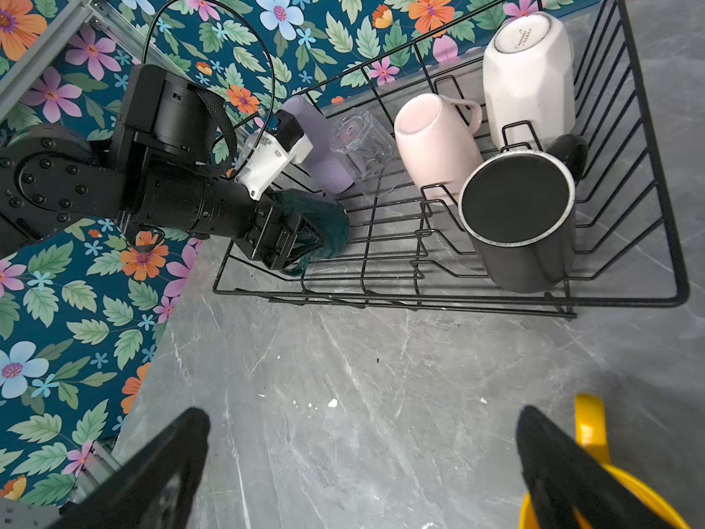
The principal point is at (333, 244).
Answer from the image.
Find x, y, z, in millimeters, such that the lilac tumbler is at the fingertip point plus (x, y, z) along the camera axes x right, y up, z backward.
(-50, 155, -372)
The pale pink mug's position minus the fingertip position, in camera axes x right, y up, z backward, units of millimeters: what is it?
(78, 141, -222)
